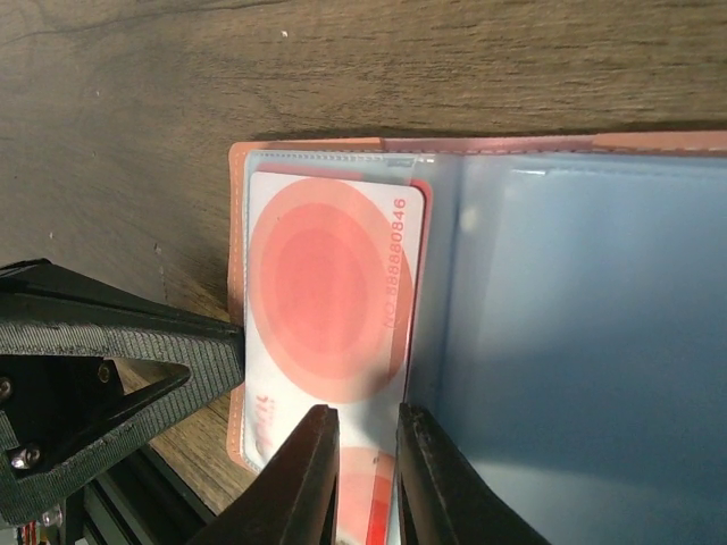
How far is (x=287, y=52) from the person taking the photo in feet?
0.410

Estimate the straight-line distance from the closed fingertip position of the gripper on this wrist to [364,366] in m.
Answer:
0.014

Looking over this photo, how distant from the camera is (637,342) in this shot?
0.068 metres

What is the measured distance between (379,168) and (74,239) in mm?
224

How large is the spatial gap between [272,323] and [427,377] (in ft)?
0.156

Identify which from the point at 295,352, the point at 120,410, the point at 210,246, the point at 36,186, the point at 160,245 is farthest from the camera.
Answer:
the point at 36,186

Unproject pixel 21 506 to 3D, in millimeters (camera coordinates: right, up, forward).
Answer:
(-94, -65, 122)

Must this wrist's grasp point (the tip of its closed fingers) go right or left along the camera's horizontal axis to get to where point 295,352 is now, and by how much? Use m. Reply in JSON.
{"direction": "left", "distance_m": 0.018}

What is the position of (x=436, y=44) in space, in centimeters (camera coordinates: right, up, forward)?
(1.6, 4.9, 9.5)

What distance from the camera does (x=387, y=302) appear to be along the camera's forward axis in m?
0.093

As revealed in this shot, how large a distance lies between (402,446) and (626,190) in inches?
2.29

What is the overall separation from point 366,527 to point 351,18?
124mm

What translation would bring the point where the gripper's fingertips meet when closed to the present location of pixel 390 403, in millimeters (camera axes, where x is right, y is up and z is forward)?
(5, 6, 1)

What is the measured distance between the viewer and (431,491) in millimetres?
63

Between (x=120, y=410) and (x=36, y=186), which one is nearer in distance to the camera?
(x=120, y=410)

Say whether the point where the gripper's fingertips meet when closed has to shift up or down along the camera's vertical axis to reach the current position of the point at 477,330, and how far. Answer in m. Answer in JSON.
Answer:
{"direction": "up", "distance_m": 0.023}

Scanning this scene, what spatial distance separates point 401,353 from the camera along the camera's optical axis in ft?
0.303

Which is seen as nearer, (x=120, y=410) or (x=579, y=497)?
(x=579, y=497)

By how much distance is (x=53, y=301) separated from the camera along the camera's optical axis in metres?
0.123

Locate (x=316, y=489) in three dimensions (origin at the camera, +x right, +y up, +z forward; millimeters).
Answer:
(-7, -35, 72)

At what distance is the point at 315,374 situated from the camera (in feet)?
0.359

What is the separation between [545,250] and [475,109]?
3.4 cm

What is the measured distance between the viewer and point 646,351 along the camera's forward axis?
0.068m

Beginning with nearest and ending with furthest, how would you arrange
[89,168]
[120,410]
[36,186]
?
1. [120,410]
2. [89,168]
3. [36,186]

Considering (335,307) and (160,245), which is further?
(160,245)

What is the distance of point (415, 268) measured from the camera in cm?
8.9
